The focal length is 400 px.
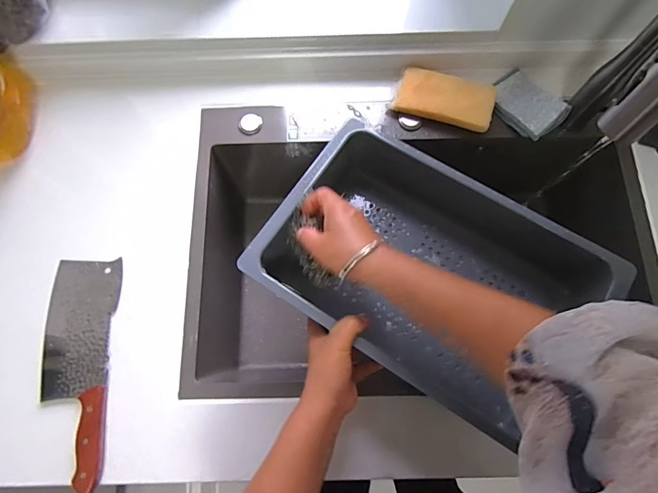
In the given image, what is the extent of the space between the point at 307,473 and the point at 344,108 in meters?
0.518

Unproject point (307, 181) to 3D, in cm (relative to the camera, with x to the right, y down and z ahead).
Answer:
(-2.7, -8.0, 48.9)

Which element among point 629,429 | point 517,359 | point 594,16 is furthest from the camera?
point 594,16

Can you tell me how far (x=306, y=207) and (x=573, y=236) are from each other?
0.310m

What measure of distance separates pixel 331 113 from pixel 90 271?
0.437m

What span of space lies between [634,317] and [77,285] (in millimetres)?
649

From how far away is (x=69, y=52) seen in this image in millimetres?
639

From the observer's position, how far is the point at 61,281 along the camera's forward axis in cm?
57.5

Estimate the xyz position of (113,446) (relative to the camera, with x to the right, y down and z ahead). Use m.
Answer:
(-0.280, 0.260, 0.518)

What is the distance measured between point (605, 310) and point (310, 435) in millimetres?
269

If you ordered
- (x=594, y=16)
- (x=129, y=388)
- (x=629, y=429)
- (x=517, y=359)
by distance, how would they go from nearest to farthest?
(x=629, y=429), (x=517, y=359), (x=129, y=388), (x=594, y=16)

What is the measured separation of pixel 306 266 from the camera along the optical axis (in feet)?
1.521

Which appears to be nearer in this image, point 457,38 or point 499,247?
point 499,247

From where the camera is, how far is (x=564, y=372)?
0.265 m

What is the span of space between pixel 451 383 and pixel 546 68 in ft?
1.683

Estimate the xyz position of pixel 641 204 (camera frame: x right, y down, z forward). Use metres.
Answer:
(0.470, -0.064, 0.598)

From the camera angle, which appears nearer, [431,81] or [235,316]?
[431,81]

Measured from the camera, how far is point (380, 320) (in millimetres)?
513

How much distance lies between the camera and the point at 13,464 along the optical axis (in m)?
0.846

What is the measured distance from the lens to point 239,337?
29.20 inches

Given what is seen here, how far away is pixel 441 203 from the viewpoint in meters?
0.558

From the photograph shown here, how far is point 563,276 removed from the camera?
1.674 ft
